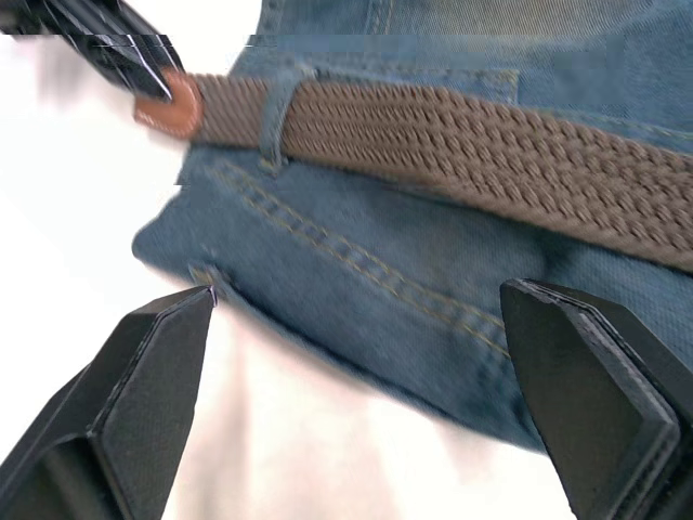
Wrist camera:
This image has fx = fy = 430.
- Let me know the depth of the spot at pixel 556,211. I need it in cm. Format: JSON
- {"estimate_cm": 10.1}
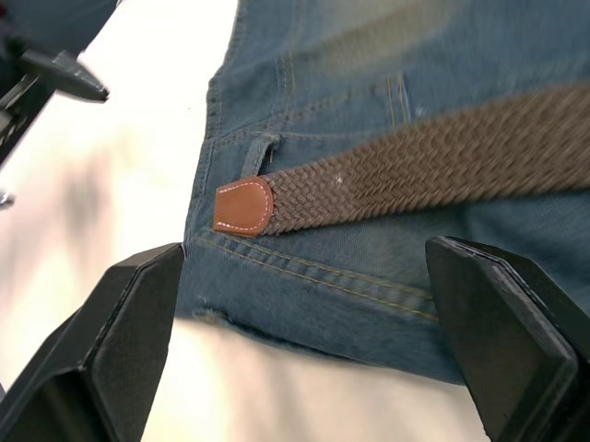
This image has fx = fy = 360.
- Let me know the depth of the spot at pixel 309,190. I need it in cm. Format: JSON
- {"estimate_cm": 14.5}
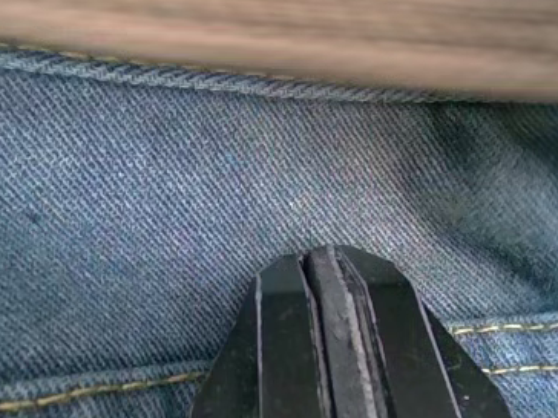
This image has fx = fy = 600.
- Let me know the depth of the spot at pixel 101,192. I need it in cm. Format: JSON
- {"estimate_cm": 8.7}
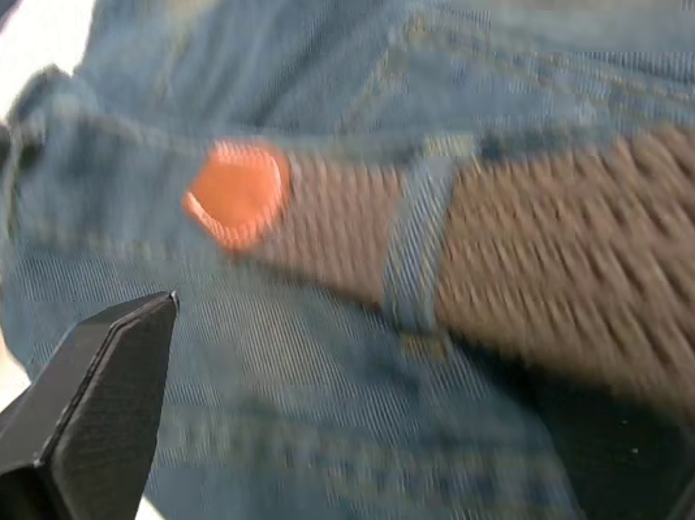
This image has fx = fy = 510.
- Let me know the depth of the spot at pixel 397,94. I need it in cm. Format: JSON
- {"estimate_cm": 13.8}
